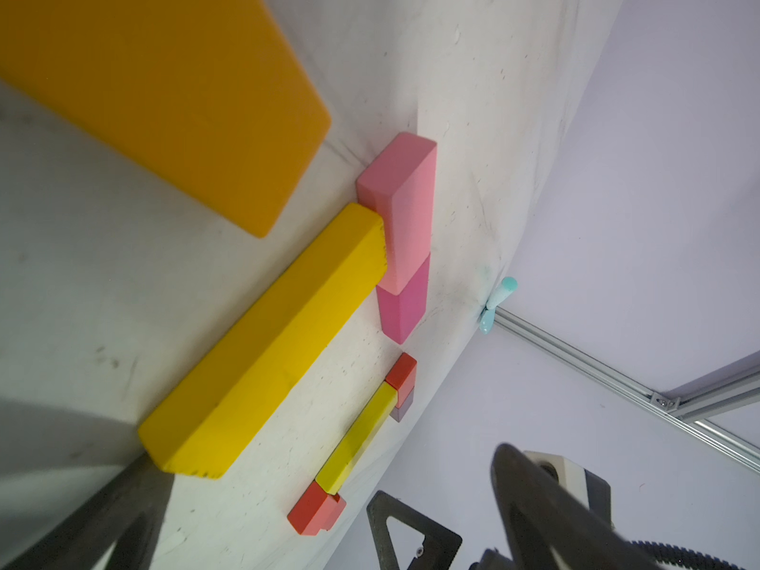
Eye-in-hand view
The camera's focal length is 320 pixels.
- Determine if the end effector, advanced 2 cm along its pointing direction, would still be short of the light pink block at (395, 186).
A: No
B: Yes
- B
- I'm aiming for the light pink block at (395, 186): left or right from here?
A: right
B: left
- A
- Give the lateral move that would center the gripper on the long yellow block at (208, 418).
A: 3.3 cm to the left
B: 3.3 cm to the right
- A
